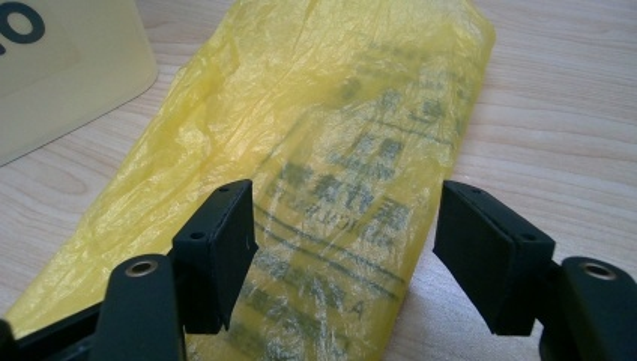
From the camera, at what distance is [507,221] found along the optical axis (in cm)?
7.2

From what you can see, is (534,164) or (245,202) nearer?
(245,202)

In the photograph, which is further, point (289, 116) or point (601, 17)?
point (601, 17)

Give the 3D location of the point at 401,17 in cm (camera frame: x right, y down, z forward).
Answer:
(4.7, -9.1, 18.2)

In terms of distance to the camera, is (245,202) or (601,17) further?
(601,17)

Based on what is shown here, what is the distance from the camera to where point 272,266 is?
117 mm

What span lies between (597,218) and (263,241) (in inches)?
5.42

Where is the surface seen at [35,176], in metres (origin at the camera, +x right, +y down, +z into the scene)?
(-0.127, -0.002, 0.145)

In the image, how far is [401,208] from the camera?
5.04 inches

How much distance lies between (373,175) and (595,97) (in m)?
0.147

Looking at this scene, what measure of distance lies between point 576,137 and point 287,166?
145 millimetres

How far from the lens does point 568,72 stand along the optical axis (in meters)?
0.194

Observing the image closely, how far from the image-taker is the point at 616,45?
0.696 ft

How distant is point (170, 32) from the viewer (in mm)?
215

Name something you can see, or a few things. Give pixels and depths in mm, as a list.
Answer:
- yellow plastic bag (331, 151): 145 mm

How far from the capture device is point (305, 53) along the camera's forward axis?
0.176 meters

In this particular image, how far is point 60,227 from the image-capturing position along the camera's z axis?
0.429 feet

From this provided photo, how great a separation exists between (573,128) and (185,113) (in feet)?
0.636
